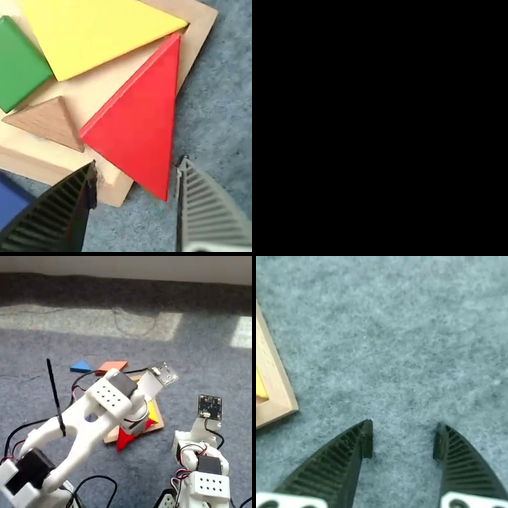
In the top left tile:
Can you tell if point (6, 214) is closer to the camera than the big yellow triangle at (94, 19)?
no
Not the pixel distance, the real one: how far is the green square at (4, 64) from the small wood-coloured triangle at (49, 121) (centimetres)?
roughly 3.7 centimetres
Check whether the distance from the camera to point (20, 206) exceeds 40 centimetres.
no
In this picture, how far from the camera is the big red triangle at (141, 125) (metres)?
roughly 0.149 metres
